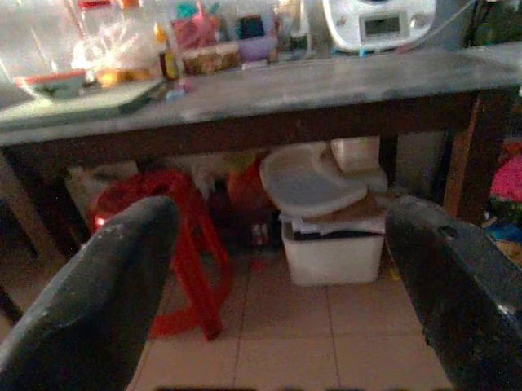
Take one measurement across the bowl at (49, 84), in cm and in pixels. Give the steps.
Real size ≈ 5.2 cm
Edges: (49, 75), (51, 99)
Size in pixels = √((51 − 49)² + (99 − 75)²) = 24 px
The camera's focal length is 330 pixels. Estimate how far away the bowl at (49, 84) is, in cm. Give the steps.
Distance from the camera = focal length × real size ÷ size in pixels = 330 × 5.2 ÷ 24 = 71.5 cm
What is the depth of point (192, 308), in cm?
89.5
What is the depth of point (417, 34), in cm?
82.1
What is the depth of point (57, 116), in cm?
62.5
